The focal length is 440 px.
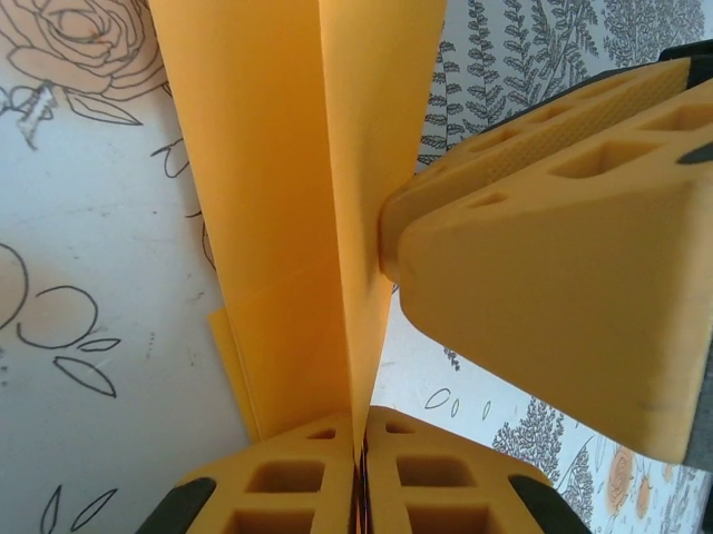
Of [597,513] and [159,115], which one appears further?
[597,513]

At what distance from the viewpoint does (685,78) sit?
78 mm

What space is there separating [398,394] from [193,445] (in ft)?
0.162

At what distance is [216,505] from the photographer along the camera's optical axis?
0.058 meters

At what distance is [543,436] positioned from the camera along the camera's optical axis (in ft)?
0.500

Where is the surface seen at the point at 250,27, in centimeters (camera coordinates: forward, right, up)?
(7.1, -1.6, 3.9)

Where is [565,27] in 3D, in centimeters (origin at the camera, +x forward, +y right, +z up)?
(15.2, 7.5, 8.4)

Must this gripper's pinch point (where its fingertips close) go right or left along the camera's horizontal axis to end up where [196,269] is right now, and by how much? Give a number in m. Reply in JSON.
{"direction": "left", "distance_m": 0.028}

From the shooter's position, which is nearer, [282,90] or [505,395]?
[282,90]

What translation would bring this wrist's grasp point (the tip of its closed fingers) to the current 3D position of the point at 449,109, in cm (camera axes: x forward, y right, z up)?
(2.1, 2.4, 7.6)

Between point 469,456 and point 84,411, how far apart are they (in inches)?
2.33

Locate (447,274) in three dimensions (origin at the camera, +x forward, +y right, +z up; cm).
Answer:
(6.1, 1.3, -0.1)

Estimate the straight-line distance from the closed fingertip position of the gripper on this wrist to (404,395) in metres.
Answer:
0.018

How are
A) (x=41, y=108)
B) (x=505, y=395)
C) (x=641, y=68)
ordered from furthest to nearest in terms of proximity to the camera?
(x=505, y=395) > (x=641, y=68) > (x=41, y=108)

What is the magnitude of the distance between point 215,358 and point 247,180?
32 mm

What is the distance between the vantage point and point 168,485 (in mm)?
73

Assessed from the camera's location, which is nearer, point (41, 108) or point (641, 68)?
point (41, 108)

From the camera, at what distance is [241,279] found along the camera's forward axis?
0.253 ft

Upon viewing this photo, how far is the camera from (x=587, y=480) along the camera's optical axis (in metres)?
0.177

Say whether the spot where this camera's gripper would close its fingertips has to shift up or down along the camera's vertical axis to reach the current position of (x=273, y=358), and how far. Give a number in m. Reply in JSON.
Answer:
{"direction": "up", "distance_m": 0.018}

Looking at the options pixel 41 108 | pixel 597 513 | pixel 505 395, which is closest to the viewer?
pixel 41 108

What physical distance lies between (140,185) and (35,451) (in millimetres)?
41

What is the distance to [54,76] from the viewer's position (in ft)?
0.200

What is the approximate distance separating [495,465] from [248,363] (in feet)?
0.146

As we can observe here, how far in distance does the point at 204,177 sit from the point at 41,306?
0.030 meters

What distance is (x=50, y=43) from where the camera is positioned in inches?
2.39

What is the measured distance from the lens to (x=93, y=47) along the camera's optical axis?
6.4 centimetres
